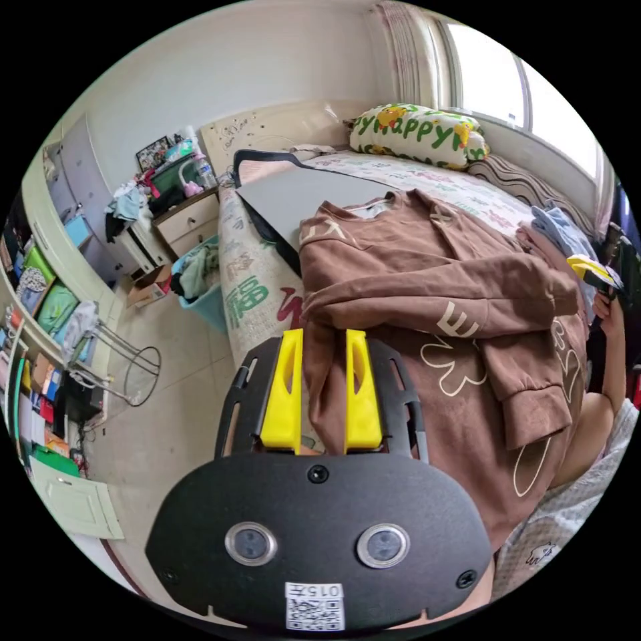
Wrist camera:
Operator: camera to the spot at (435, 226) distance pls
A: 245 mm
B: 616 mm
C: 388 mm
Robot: C
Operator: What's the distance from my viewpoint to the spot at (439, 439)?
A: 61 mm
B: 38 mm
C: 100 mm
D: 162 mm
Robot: D
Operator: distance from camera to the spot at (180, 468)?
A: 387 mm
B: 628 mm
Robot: B
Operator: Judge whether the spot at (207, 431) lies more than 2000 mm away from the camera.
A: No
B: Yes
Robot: A
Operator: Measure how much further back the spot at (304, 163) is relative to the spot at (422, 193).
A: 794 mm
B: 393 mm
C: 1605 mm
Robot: A
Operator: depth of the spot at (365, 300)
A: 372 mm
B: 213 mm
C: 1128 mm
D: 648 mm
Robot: B
